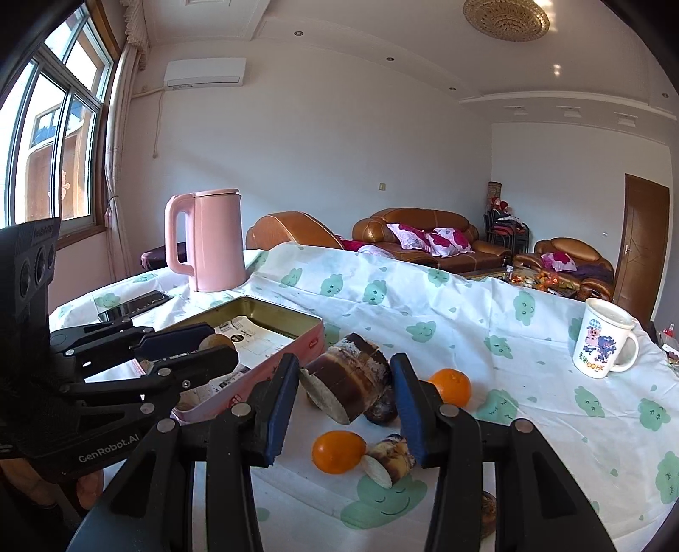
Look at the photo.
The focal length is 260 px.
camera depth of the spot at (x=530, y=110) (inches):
97.9
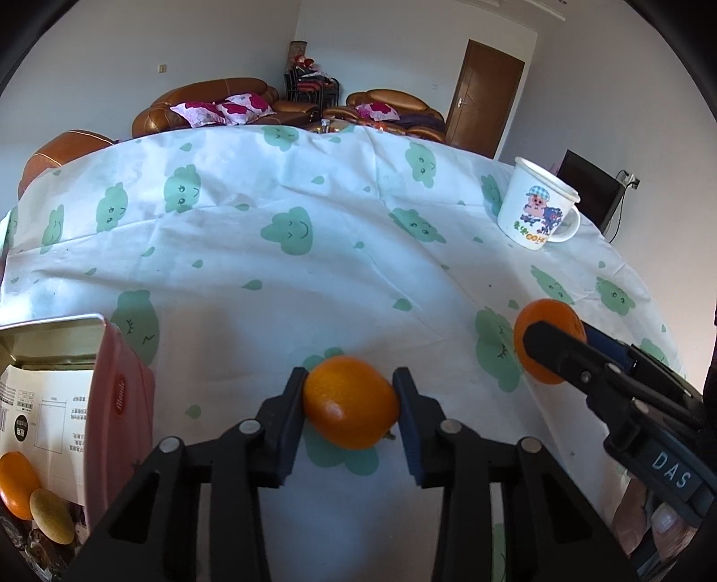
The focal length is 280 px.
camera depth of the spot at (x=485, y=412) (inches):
5.3
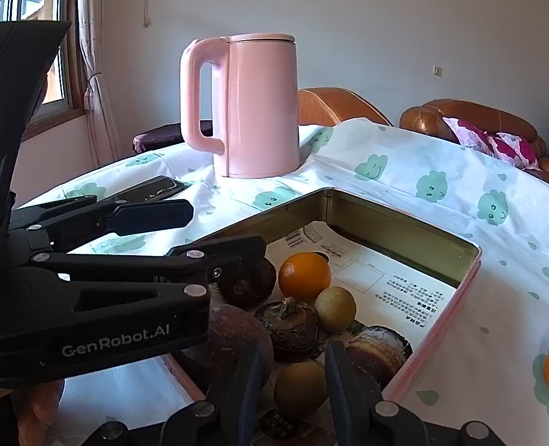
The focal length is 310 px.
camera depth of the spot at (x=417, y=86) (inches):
95.7
